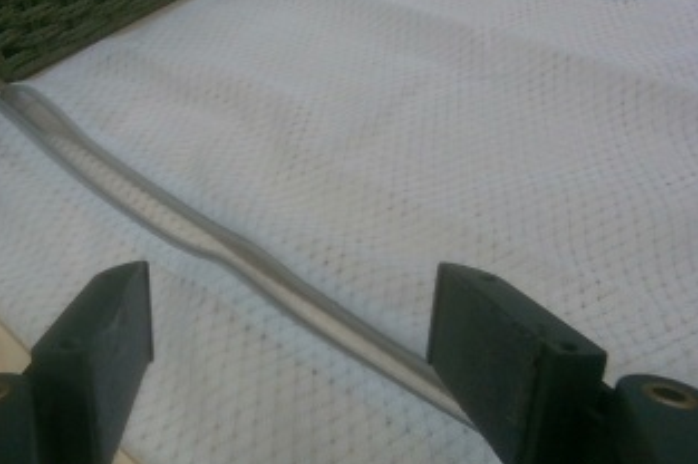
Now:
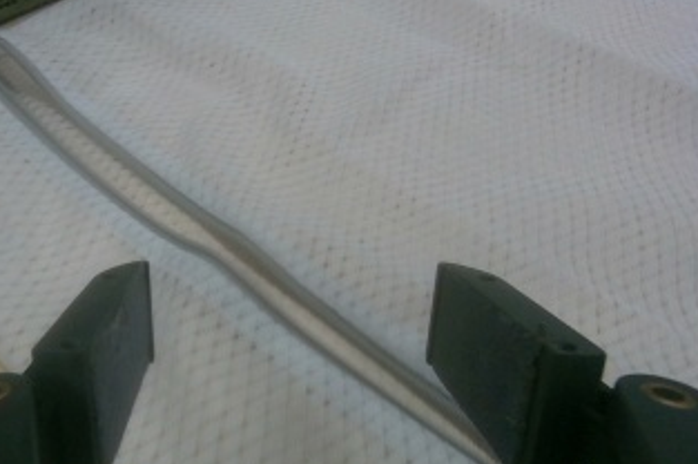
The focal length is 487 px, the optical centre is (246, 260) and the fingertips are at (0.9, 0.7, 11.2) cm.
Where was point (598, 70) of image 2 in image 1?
[574, 73]
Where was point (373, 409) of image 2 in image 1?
[374, 386]
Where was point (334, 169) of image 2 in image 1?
[331, 179]
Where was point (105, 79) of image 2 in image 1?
[122, 116]
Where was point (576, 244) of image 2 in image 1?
[558, 230]
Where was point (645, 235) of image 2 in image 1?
[623, 218]
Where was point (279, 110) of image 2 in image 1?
[279, 131]
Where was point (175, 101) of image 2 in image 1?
[184, 130]
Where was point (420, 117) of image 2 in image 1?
[409, 127]
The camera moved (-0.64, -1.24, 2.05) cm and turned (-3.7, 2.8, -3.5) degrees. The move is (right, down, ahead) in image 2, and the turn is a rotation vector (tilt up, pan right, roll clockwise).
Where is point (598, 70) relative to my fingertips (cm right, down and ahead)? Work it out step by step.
In image 1: (574, 73)
Lens distortion: small
Corrected for the turn = (574, 73) rotated by (3.7, -2.8, 3.5) degrees = (560, 62)
Parallax in x = 560 − 598 = -38 px
Pixels from centre = 560 − 246 = 314 px
Depth = (focal length × move right − pixels from centre × move ahead) ÷ parallax = (487 × (-0.64) − 314 × 2.05) ÷ (-38) = (-311.68 − 643.7) ÷ (-38) = -955.38 ÷ (-38) = 25.1 cm
Right of the camera ≈ 18.4 cm
Down from the camera ≈ -10.0 cm
From the fingertips = (right, down, depth) − fingertips = (18.4, -10.0, 25.1) − (0.9, 0.7, 11.2) = (17.5, -10.7, 13.9) cm
Between the fingers? no
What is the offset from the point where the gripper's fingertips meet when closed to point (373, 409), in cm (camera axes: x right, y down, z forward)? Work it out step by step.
In image 1: (374, 386)
Lens distortion: small
Corrected for the turn = (374, 386) rotated by (3.7, -2.8, 3.5) degrees = (340, 358)
Parallax in y = 358 − 409 = -51 px
Pixels from centre = 358 − 260 = 98 px
Depth = (focal length × move down − pixels from centre × move ahead) ÷ parallax = (487 × (-1.24) − 98 × 2.05) ÷ (-51) = (-603.88 − 200.9) ÷ (-51) = -804.78 ÷ (-51) = 15.8 cm
Right of the camera = (x − centre x) × depth ÷ focal length = (373 − 246) × 15.8 ÷ 487 = 4.1 cm
Down from the camera = (y − centre y) × depth ÷ focal length = (409 − 260) × 15.8 ÷ 487 = 4.8 cm
From the fingertips = (right, down, depth) − fingertips = (4.1, 4.8, 15.8) − (0.9, 0.7, 11.2) = (3.2, 4.1, 4.6) cm
Between the fingers? no
